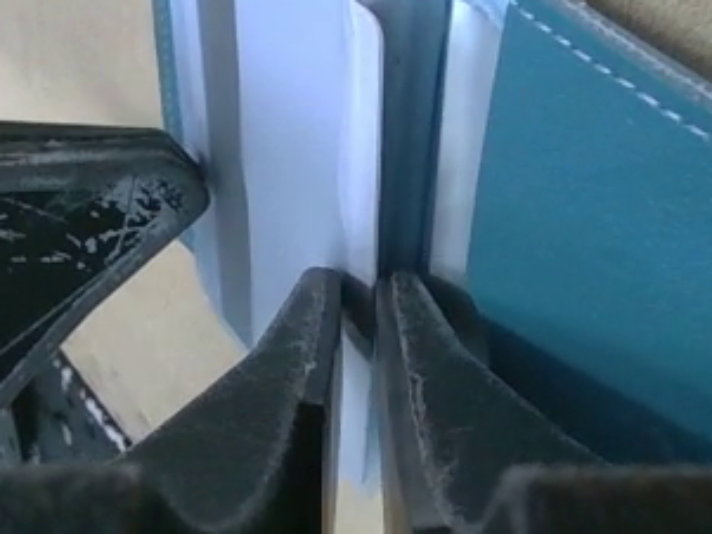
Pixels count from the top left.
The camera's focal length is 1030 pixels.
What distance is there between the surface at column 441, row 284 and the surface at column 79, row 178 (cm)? Straight line: 6.3 centimeters.
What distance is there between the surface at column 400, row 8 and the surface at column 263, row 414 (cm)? Straight line: 5.4 centimeters.
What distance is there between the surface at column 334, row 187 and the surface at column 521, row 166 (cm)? Straight line: 3.1 centimeters.
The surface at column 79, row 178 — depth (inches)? I'd estimate 6.4 inches.
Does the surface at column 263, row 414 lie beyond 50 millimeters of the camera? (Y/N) Y
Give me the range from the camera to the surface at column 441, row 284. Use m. About 0.139 meters.
